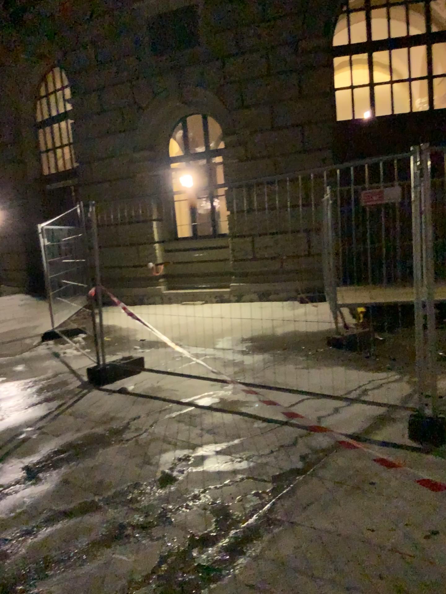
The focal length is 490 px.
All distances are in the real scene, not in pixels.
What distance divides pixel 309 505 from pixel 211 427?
1323 millimetres

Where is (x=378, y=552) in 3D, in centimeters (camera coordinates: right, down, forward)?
(71, 118, 223)

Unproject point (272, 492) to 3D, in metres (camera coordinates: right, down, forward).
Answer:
(0.28, 1.14, 2.81)

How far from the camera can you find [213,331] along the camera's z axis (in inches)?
179

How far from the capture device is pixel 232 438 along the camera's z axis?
11.8ft

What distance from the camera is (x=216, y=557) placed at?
7.50ft

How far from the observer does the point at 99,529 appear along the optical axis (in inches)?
101

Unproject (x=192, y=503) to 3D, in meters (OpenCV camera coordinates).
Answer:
(-0.16, 1.18, 2.74)

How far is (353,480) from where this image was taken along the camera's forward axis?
112 inches

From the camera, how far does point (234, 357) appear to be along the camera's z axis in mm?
4422

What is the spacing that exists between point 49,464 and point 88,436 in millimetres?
473

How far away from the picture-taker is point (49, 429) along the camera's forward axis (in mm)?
4031

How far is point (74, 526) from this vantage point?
261cm

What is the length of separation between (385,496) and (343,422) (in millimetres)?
989

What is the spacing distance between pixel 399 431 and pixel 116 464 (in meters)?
1.90

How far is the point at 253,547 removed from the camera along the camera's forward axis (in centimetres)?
234
